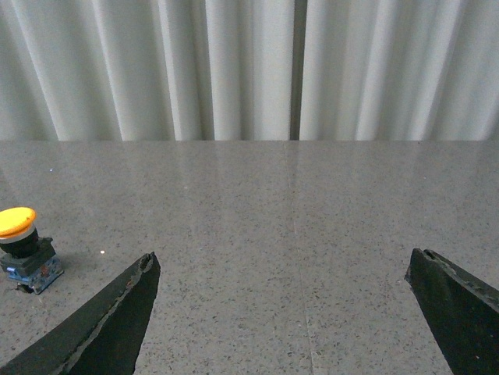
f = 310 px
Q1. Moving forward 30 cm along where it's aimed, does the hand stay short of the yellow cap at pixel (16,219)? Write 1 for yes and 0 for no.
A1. 0

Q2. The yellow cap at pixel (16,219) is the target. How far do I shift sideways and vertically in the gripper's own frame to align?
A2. 8.6 in to the left / 3.6 in down

